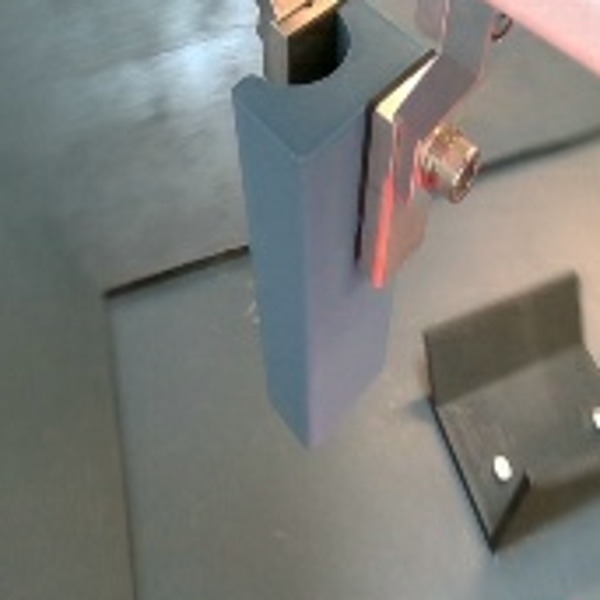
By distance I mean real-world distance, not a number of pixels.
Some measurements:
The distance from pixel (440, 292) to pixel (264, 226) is 0.289 m.
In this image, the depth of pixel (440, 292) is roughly 0.417 m.
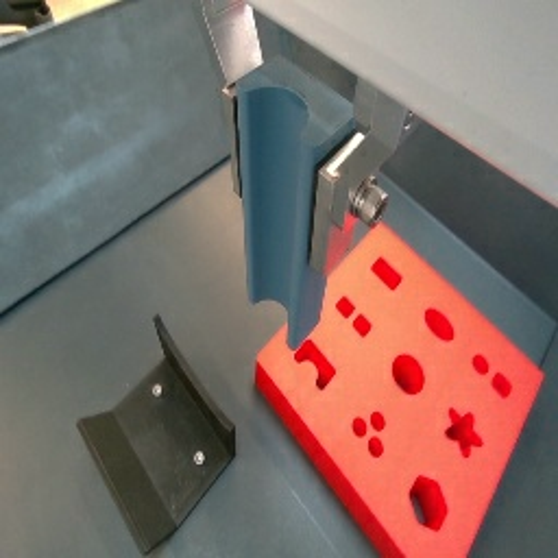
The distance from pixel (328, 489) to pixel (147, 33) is 0.517 m.
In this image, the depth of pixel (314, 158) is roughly 0.110 m.
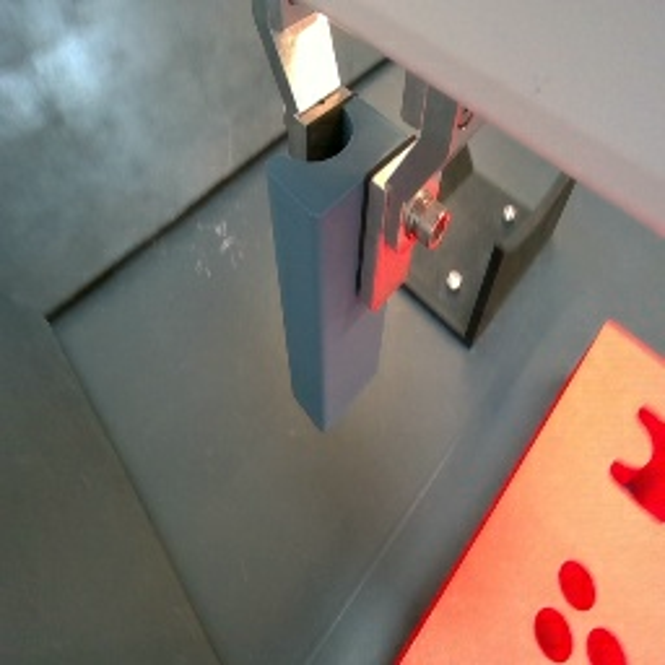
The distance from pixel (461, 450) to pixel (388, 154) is 0.174 m.
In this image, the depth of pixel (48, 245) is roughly 0.291 m.
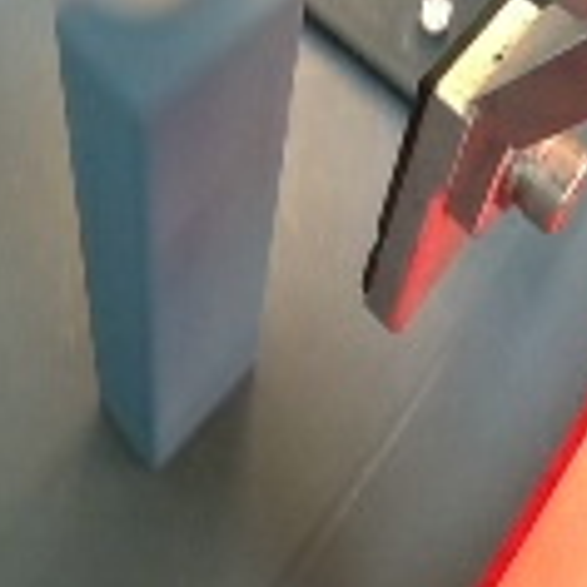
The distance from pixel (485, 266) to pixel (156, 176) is 0.135 m.
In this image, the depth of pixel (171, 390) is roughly 0.176 m.
